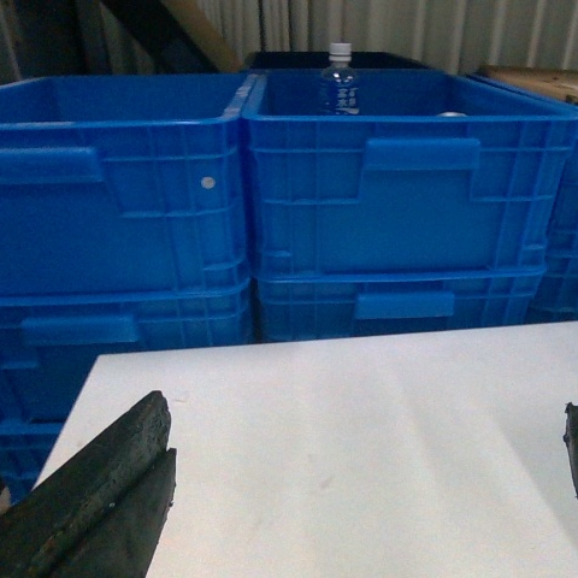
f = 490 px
Does the blue box near 324,307 appear on the left or right relative to the tool tip?
left

Does the crate near 396,187 appear on the left or right relative to the tool tip?
right

gripper pushed 30 inches where it points... still short of the crate near 396,187?
nope

Along the gripper's forward direction, how far do the fingertips have left to the blue box near 324,307? Use inches.
roughly 14.3 inches

